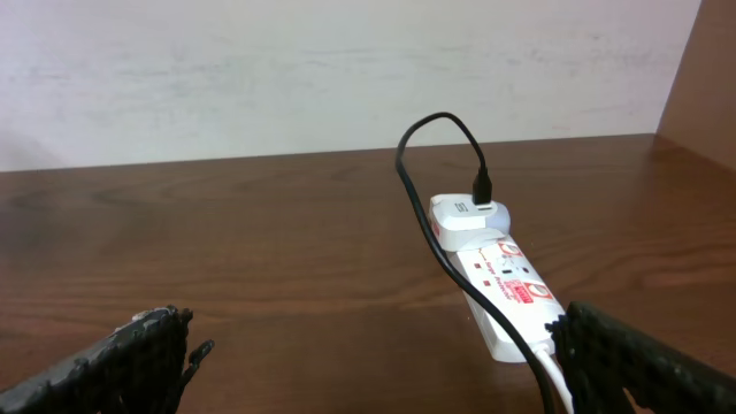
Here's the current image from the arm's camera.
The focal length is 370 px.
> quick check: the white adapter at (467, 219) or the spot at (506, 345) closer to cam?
spot at (506, 345)
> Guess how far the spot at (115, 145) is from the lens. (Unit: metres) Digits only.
0.578
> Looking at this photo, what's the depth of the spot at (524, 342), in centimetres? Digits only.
26.1
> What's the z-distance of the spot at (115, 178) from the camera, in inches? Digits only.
22.0
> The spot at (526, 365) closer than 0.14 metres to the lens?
No
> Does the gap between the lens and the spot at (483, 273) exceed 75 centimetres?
No
